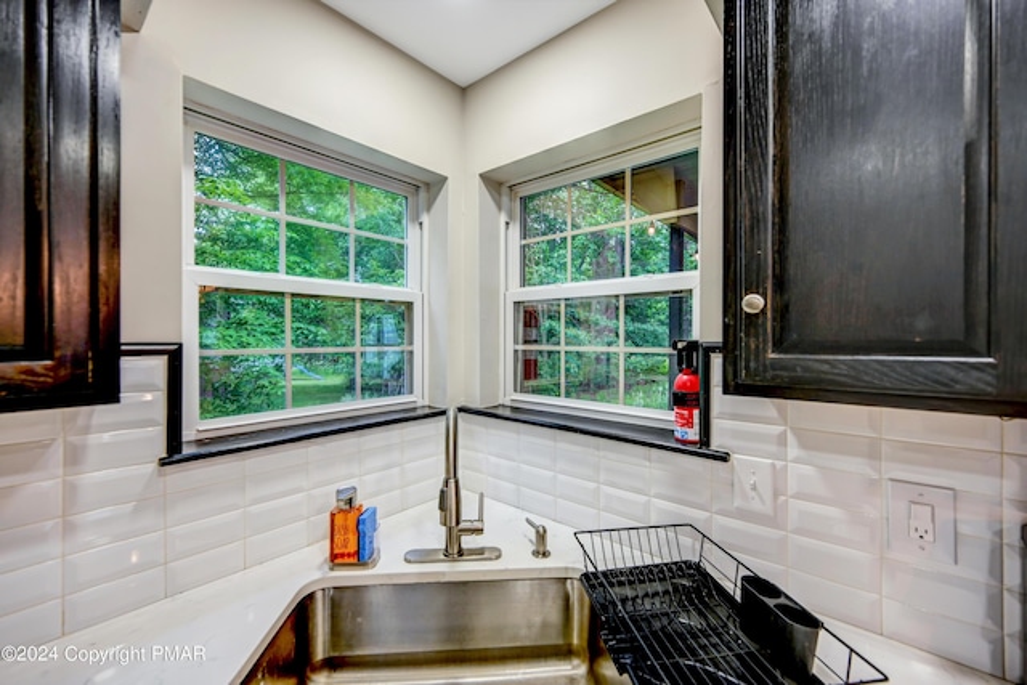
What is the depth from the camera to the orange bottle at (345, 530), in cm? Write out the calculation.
Edge pixels: (348, 485), (342, 564)
Actual size across the line of sight: about 21.0 cm
Size in the image = sqrt((348 - 342)^2 + (564 - 485)^2) = 79 px
Focal length: about 440 px
Distance = focal length * actual size / size in the image = 440 * 21.0 / 79 = 117.0 cm
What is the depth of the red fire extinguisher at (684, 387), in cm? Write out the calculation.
Edge pixels: (686, 340), (686, 445)
Actual size across the line of sight: about 27.8 cm
Size in the image = 445 - 340 = 105 px
Distance = focal length * actual size / size in the image = 440 * 27.8 / 105 = 116.5 cm
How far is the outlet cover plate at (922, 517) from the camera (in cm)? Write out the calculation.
Edge pixels: (923, 484), (923, 559)
Actual size across the line of sight: about 14.4 cm
Size in the image = 559 - 484 = 75 px
Distance = focal length * actual size / size in the image = 440 * 14.4 / 75 = 84.5 cm
